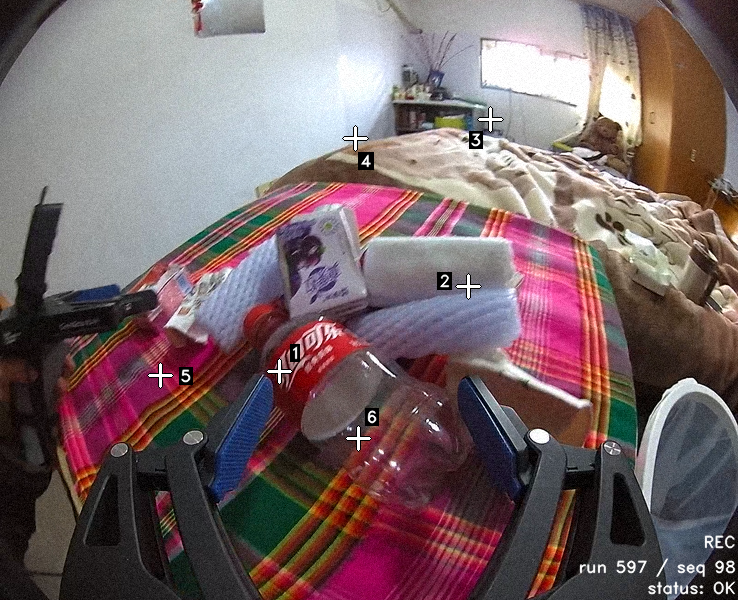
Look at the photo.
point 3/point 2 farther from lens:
Point 3
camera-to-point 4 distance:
69.3 inches
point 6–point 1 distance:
2.0 inches
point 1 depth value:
5.3 inches
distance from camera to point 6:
4.7 inches
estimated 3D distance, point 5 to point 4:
79.2 inches
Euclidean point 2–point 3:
104.2 inches
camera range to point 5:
7.5 inches
